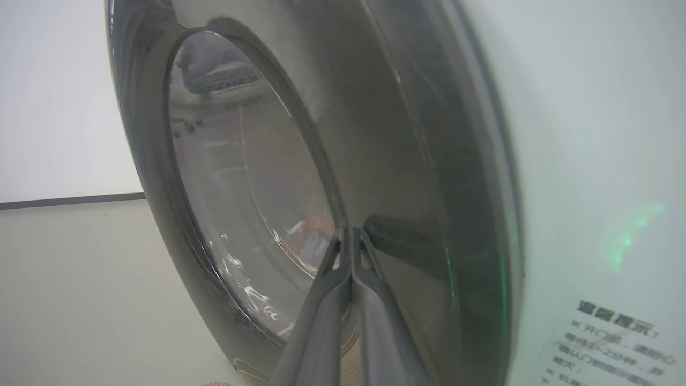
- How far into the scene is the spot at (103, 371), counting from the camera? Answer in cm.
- about 53.1 centimeters
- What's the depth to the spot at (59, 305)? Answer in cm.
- about 61.8 centimeters
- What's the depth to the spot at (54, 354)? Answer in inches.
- about 22.9 inches
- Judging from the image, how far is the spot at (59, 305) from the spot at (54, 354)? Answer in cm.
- about 11.5 centimeters
